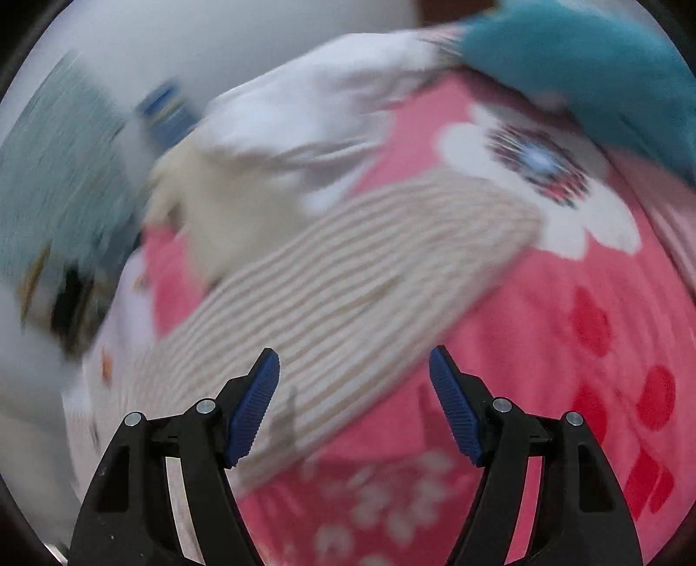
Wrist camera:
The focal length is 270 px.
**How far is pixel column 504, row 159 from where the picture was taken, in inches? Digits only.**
9.0

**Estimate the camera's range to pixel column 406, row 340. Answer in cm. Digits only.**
16.8

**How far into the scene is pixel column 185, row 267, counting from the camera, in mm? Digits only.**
262

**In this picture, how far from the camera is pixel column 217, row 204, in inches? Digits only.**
9.2

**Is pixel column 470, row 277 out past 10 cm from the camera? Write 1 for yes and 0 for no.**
1

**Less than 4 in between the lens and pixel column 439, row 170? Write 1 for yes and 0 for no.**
0

